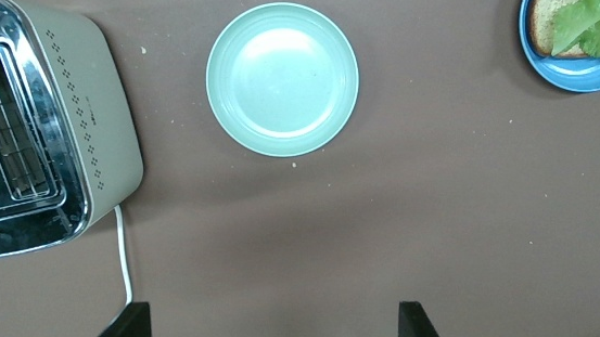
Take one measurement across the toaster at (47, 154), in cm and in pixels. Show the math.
Actual span ~ 24.4 cm
Opposite edges: (47, 8), (47, 246)
Apparent span = 246 - 8 = 238 px
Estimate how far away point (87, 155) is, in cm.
42.4
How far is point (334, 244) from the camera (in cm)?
62.3
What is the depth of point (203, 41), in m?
0.557
